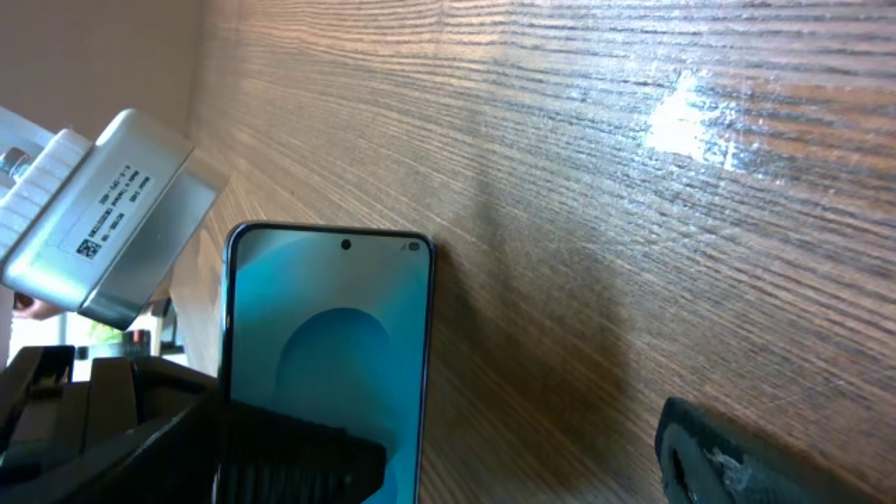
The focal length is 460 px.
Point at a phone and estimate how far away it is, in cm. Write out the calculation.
Location: (328, 286)
Opposite edges: (221, 355), (426, 369)
Apparent size = sqrt((426 - 221)^2 + (369 - 355)^2) = 205 px
Real size: about 6.4 cm
Distance = focal length * real size / apparent size = 460 * 6.4 / 205 = 14.4 cm
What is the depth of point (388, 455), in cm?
15.3
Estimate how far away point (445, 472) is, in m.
0.16
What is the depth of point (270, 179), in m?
0.33
